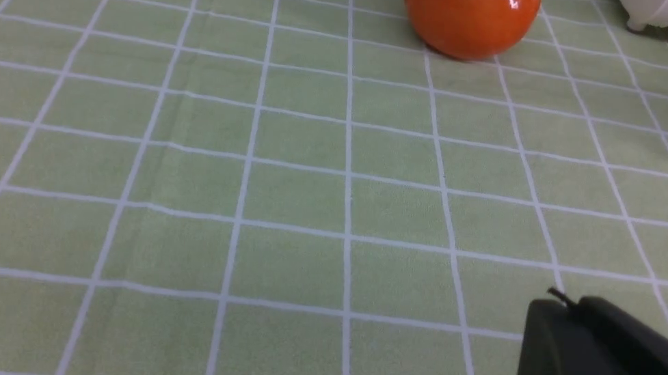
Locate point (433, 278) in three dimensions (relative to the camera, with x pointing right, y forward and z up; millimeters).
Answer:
(41, 255, -38)

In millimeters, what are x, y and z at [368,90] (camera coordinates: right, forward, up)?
(19, 338, 53)

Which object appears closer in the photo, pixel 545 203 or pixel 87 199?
pixel 87 199

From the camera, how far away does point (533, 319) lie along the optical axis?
110mm

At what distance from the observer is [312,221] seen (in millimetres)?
264

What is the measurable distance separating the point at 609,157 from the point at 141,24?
0.870 ft

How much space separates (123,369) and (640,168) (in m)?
0.280

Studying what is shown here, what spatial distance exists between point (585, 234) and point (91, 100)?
24.0 centimetres

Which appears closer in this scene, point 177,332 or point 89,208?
point 177,332

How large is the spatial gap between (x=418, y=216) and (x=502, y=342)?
66 millimetres

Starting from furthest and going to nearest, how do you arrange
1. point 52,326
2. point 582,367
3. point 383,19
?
point 383,19, point 52,326, point 582,367

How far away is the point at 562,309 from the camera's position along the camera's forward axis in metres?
0.110

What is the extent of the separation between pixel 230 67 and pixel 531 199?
0.552 feet

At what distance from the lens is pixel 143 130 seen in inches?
11.11

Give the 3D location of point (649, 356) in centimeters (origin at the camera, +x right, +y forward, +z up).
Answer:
(4.8, 9.5, -2.6)

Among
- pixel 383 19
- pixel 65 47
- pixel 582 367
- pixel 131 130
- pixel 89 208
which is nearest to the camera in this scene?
pixel 582 367

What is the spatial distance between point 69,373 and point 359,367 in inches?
3.80

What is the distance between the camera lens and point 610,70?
1.325 feet

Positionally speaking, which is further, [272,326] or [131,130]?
[131,130]

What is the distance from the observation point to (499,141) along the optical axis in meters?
0.329

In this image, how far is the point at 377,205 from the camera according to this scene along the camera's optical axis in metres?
0.278

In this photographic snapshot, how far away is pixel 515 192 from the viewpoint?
30.2cm

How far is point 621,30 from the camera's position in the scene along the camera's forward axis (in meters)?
0.446
